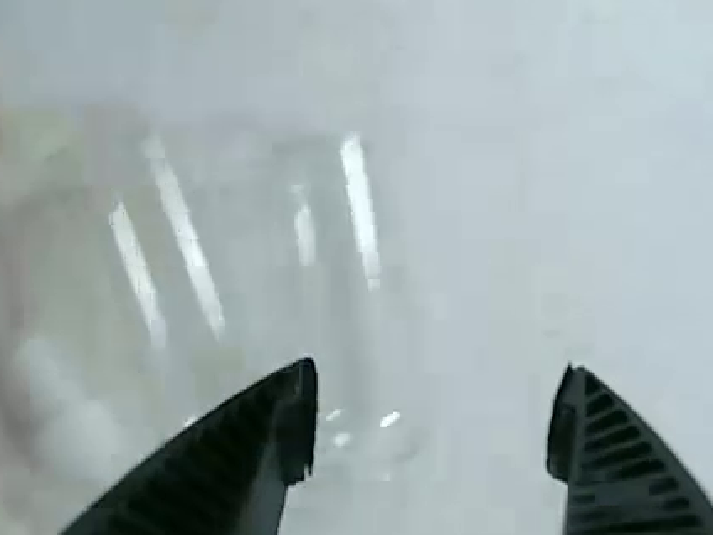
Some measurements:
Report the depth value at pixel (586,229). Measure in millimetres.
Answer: 307
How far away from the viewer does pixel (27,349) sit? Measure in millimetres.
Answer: 215
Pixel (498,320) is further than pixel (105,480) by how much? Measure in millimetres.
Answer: 65
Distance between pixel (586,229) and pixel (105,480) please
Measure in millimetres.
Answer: 204
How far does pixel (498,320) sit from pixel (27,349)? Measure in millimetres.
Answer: 158
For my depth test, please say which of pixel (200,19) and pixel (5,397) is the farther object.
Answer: pixel (200,19)
